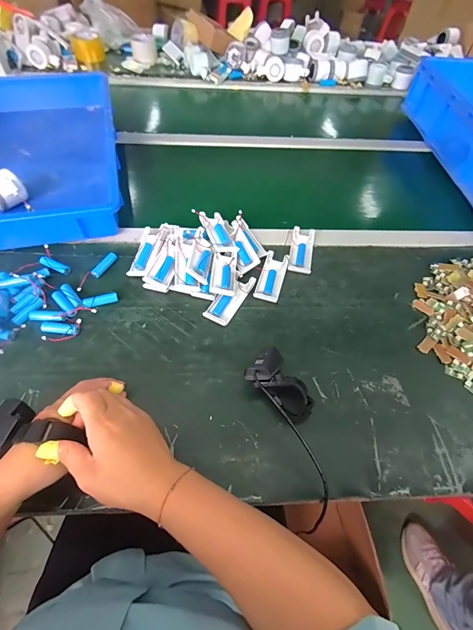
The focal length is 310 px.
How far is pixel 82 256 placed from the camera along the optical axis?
1.722 ft

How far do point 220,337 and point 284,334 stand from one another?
0.10m

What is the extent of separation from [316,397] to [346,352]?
3.47 inches

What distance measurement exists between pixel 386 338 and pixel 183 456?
337mm

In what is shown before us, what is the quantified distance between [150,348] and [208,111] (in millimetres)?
958

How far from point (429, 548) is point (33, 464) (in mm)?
1076

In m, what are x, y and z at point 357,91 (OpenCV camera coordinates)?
(0.383, -0.712, 0.981)

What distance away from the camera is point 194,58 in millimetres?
902

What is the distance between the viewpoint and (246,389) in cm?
41.3

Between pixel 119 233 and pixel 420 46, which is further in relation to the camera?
pixel 420 46

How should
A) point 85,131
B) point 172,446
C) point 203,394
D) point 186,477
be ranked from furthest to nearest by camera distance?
point 85,131
point 203,394
point 172,446
point 186,477

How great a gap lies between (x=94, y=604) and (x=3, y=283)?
41.8cm

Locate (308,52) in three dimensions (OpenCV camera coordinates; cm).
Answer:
(22.2, -81.0, 95.3)

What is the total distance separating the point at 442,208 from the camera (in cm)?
77.9

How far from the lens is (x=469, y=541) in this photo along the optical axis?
87.7 centimetres

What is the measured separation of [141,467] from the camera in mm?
265

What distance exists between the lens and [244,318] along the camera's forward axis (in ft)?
1.56

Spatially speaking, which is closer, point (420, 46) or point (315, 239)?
point (315, 239)

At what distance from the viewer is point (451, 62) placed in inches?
32.27

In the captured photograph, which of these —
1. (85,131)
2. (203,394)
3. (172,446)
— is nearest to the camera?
(172,446)

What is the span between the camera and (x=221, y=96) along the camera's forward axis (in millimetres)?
1017

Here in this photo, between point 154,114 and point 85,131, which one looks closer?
point 85,131

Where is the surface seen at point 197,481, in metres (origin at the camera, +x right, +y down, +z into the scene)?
(-0.035, 0.153, 0.284)
